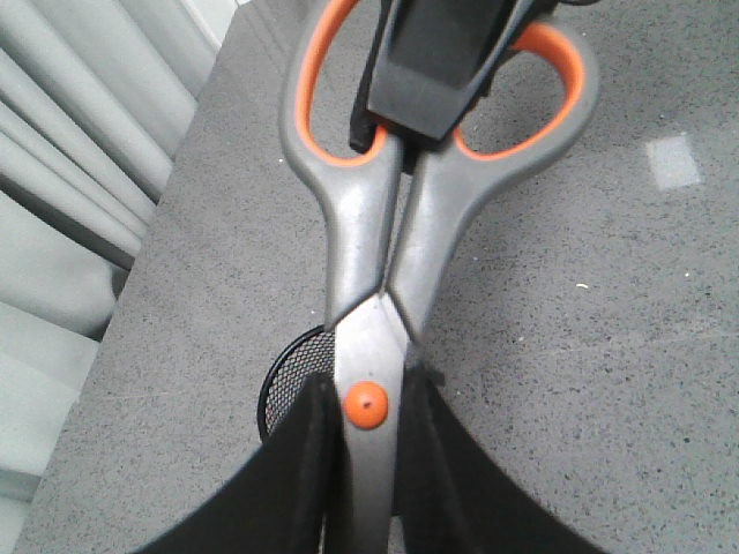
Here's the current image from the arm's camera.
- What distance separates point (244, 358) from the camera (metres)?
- 0.48 m
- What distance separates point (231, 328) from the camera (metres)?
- 0.51 m
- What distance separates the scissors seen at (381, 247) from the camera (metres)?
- 0.13 m
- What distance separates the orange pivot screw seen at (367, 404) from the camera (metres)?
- 0.11 m
